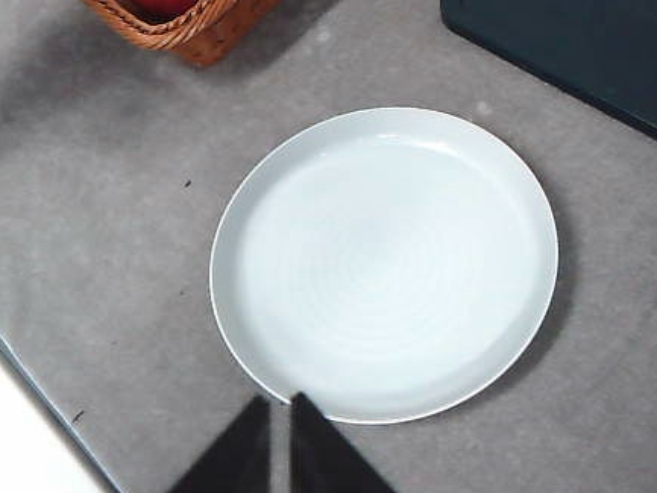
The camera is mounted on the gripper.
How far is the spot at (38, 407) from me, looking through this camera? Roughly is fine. Approximately 40 cm
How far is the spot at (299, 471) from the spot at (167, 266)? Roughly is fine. Approximately 33 cm
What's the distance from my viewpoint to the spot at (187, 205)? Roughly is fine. Approximately 43 cm
